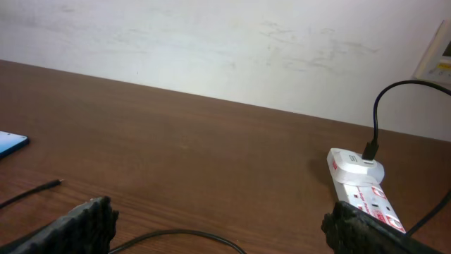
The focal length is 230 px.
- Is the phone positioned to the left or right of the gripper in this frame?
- Left
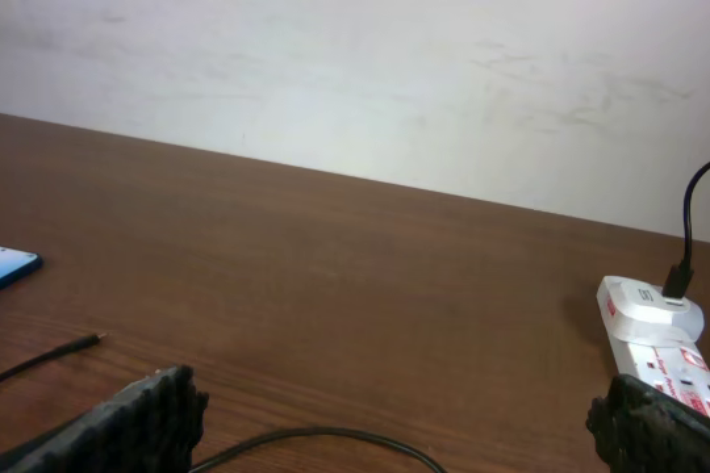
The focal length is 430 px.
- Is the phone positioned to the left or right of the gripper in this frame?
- Left
